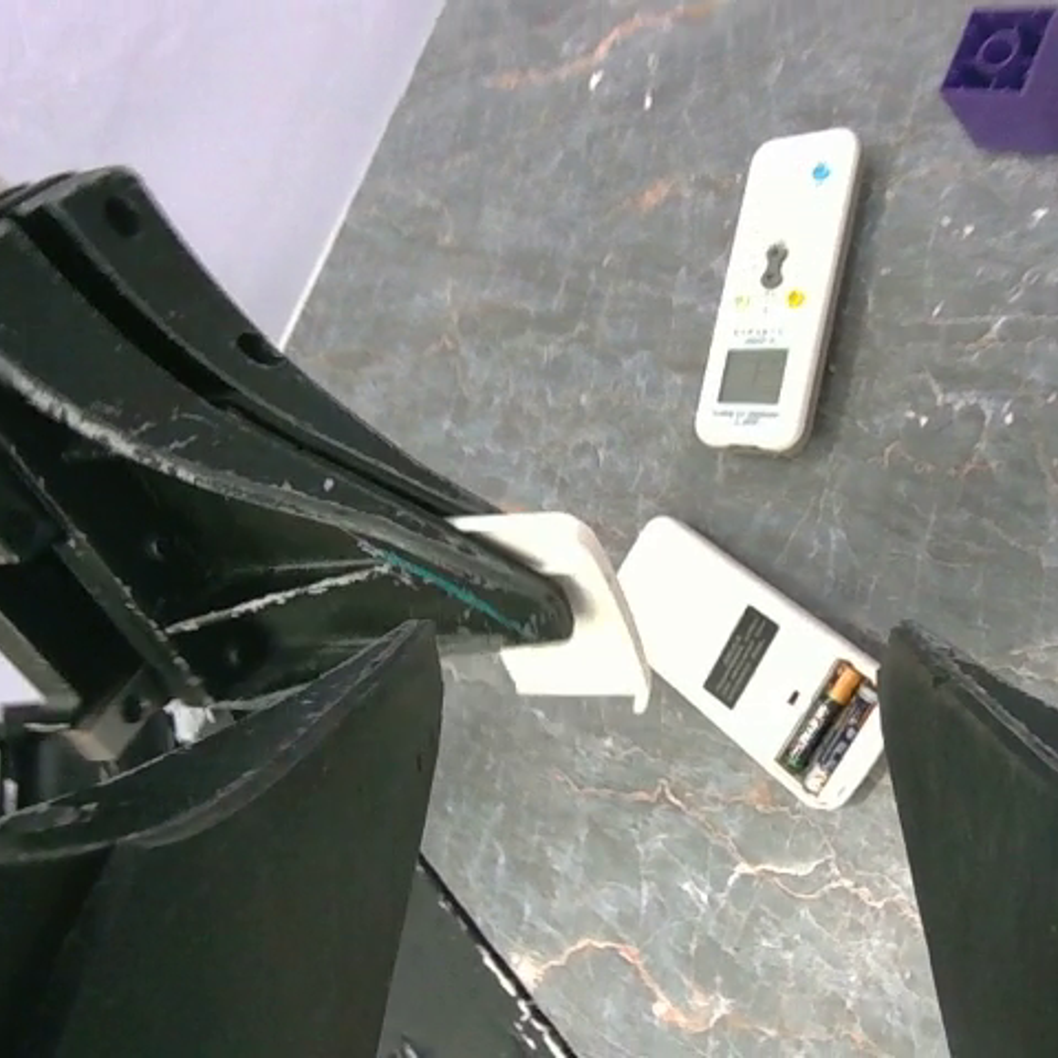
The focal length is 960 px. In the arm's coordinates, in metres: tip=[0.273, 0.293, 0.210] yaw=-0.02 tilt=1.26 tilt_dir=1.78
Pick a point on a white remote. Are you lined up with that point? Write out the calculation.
White remote: pixel (774, 318)
Going straight down, the gripper lands at: (1033, 734)
Error right in the image ≈ -0.074 m
Error up in the image ≈ 0.162 m
Image right, in the arm's axes = (cos(yaw), sin(yaw)) = (cos(-0.02), sin(-0.02)) = (1.000, -0.020)
Image up, in the arm's axes = (-sin(yaw), cos(yaw)) = (0.020, 1.000)
Move = error right × image right + error up × image up = -0.074 × (1.000, -0.020) + 0.162 × (0.020, 1.000) = (-0.071, 0.163) m
Goal = tip + move = (0.273, 0.293) + (-0.071, 0.163) = (0.202, 0.456) m
Distance to move = √((-0.071)² + 0.163²) = 0.178 m
Lined up (within 0.02 m)? 0.178 ≥ 0.02, so no
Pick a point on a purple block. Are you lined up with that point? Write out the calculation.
Purple block: pixel (1015, 78)
Going straight down, the gripper lands at: (1033, 734)
Error right in the image ≈ 0.030 m
Error up in the image ≈ 0.210 m
Image right, in the arm's axes = (cos(yaw), sin(yaw)) = (cos(-0.02), sin(-0.02)) = (1.000, -0.020)
Image up, in the arm's axes = (-sin(yaw), cos(yaw)) = (0.020, 1.000)
Move = error right × image right + error up × image up = 0.030 × (1.000, -0.020) + 0.210 × (0.020, 1.000) = (0.034, 0.209) m
Goal = tip + move = (0.273, 0.293) + (0.034, 0.209) = (0.307, 0.502) m
Distance to move = √(0.034² + 0.209²) = 0.212 m
Lined up (within 0.02 m)? 0.212 ≥ 0.02, so no
